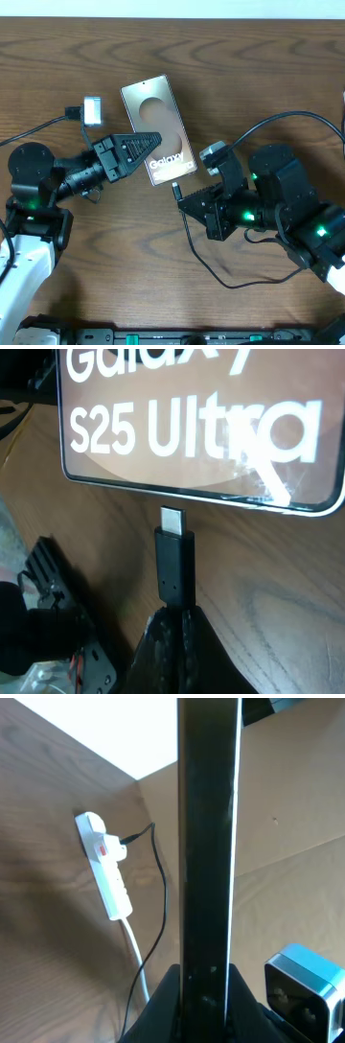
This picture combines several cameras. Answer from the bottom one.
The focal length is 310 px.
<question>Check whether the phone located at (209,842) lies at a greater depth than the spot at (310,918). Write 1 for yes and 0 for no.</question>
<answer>0</answer>
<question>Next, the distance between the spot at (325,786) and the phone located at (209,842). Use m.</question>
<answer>0.927</answer>
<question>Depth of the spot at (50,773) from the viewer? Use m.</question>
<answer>0.575</answer>
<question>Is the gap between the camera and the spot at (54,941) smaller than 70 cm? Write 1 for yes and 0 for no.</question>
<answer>1</answer>
